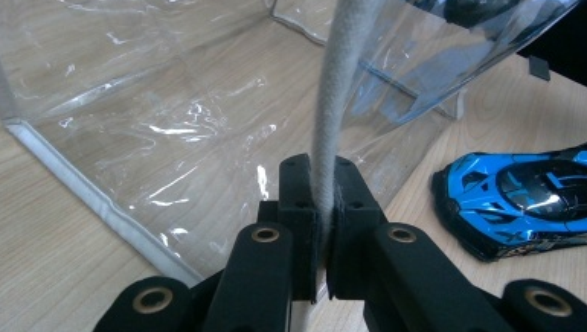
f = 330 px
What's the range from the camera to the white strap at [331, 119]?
3.1in

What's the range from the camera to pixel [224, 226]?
7.1in

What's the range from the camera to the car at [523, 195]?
8.0in

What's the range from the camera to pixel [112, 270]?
6.0in

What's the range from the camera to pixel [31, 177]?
6.9in

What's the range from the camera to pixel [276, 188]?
8.0in

